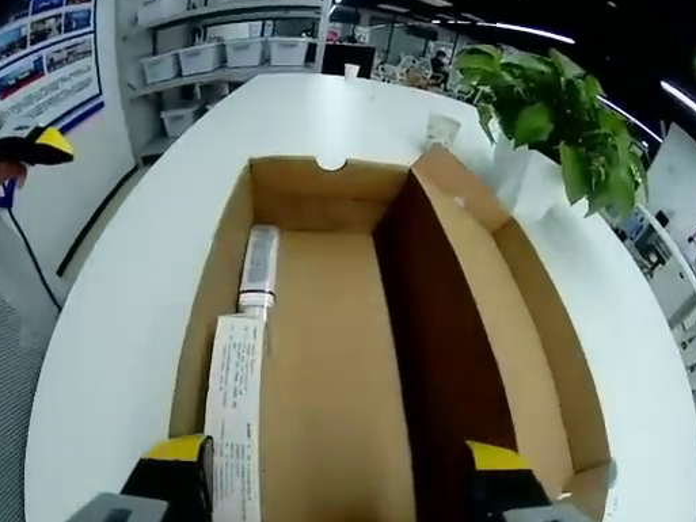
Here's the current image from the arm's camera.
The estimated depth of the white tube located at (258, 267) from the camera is 22.4 centimeters.
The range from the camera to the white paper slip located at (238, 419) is 11.1 centimeters.
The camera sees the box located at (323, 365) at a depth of 20.3 centimeters.
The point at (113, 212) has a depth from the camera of 144.0 centimeters.
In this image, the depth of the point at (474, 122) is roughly 96.2 centimeters.
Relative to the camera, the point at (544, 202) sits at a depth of 42.8 centimeters.
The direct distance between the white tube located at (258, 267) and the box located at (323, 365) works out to 9.4 centimeters.
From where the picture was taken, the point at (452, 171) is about 27.4 centimeters away.
